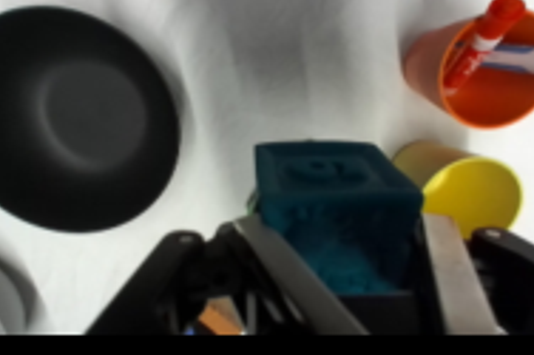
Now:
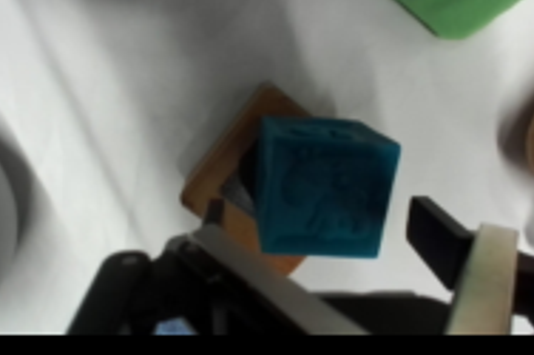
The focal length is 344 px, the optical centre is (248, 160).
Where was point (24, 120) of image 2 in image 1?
[35, 265]
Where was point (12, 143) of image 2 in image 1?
[26, 276]
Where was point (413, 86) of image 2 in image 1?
hidden
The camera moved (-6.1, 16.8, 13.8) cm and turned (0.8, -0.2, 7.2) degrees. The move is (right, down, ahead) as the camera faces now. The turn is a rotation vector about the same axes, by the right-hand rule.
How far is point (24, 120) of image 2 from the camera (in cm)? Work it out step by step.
Same point in image 1: (35, 265)
Lens distortion: small
Without the rotation = (35, 265) rotated by (-0.8, 0.2, -7.2) degrees = (51, 296)
Shift in y = 296 - 120 = 176 px
Pixels from centre = 296 - 160 = 136 px
Depth = (focal length * move down - pixels from centre * move ahead) / shift = (344 * 16.8 - 136 * 13.8) / 176 = (5779.2 - 1876.8) / 176 = 3902.4 / 176 = 22.2 cm
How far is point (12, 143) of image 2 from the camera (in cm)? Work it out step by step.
Same point in image 1: (26, 276)
Lens distortion: small
Without the rotation = (26, 276) rotated by (-0.8, 0.2, -7.2) degrees = (43, 308)
Shift in y = 308 - 143 = 165 px
Pixels from centre = 308 - 160 = 148 px
Depth = (focal length * move down - pixels from centre * move ahead) / shift = (344 * 16.8 - 148 * 13.8) / 165 = (5779.2 - 2042.4) / 165 = 3736.8 / 165 = 22.6 cm
